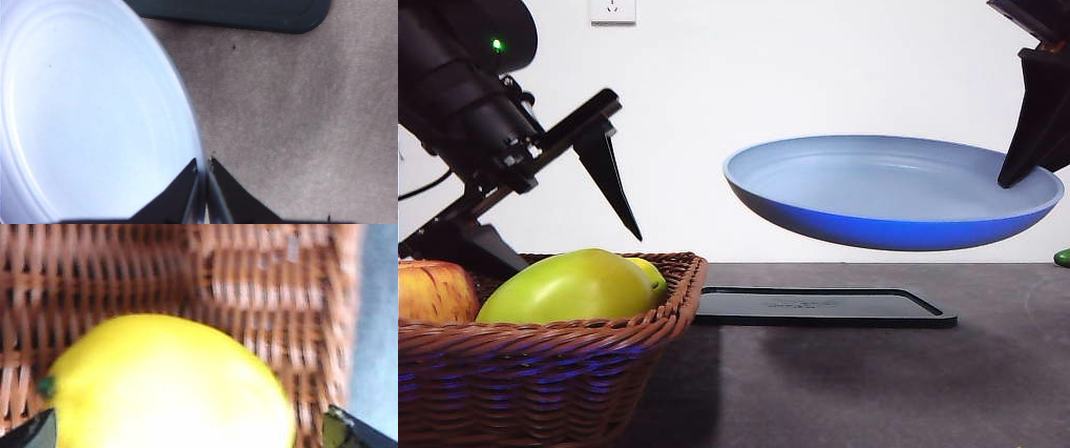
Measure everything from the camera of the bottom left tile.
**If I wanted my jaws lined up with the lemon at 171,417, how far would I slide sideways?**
left 5 mm

